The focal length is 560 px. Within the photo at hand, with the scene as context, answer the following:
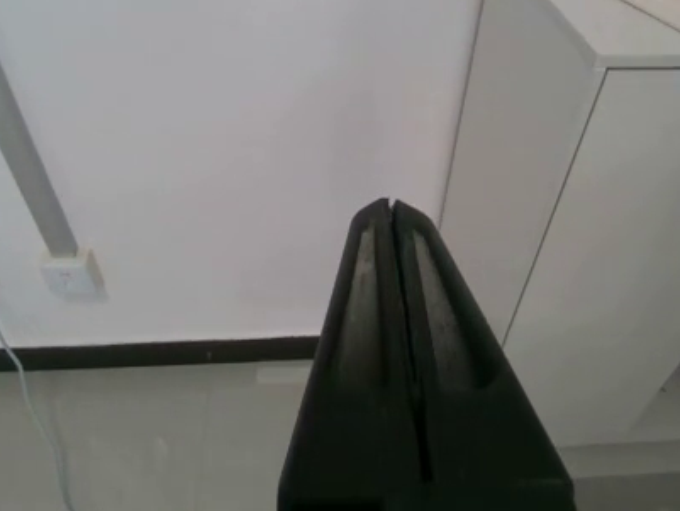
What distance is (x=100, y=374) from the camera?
2.699 feet

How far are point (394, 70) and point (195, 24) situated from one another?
0.192 m

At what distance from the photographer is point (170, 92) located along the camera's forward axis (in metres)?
0.536

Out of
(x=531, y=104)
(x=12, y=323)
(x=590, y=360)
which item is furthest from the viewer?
(x=12, y=323)

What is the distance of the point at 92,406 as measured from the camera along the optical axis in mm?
794

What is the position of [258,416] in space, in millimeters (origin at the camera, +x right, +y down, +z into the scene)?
(-119, 232, 801)

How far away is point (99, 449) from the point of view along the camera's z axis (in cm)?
76.3

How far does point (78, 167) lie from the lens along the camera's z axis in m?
0.585

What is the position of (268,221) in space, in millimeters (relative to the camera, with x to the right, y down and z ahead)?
(-86, -41, 662)

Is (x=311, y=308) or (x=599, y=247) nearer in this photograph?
(x=599, y=247)

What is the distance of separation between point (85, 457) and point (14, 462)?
0.093 metres

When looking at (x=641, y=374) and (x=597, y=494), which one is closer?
(x=641, y=374)

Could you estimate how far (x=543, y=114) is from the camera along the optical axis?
37.8 cm

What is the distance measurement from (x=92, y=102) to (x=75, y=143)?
54 mm

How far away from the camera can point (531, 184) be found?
1.329 ft

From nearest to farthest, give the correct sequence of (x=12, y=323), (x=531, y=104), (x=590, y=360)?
1. (x=531, y=104)
2. (x=590, y=360)
3. (x=12, y=323)

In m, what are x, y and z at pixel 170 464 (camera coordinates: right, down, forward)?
(-0.233, 0.285, 0.757)

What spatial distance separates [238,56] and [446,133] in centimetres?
23.3

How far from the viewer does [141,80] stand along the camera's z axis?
525 millimetres

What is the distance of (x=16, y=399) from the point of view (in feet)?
2.597

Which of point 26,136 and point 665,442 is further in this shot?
point 665,442

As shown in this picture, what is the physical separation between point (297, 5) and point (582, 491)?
0.732 meters

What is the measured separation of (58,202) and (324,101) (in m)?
0.320
